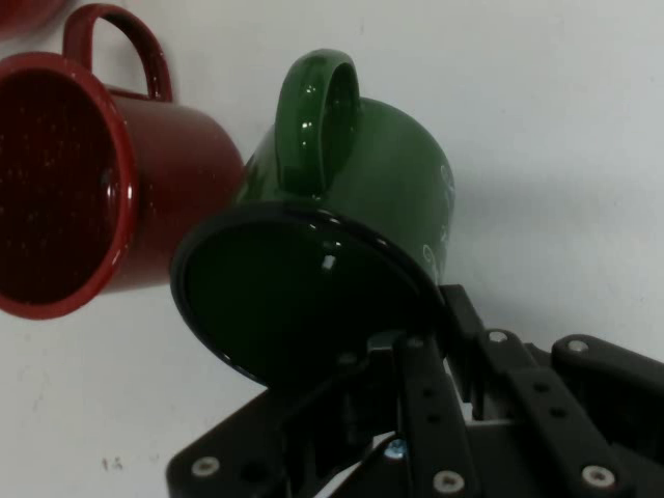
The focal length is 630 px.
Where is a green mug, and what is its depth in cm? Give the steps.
Position in the image: (324, 258)
Opposite edges: (245, 372), (406, 115)
Apparent size = sqrt((406 - 245)^2 + (372 - 115)^2) = 303 px
Physical size ≈ 10.3 cm
Distance = focal length * physical size / apparent size = 630 * 10.3 / 303 = 21.4 cm
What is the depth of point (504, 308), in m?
0.26
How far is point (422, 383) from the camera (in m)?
0.12
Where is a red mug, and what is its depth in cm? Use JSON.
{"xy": [130, 191], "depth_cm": 22.2}
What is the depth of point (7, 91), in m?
0.26
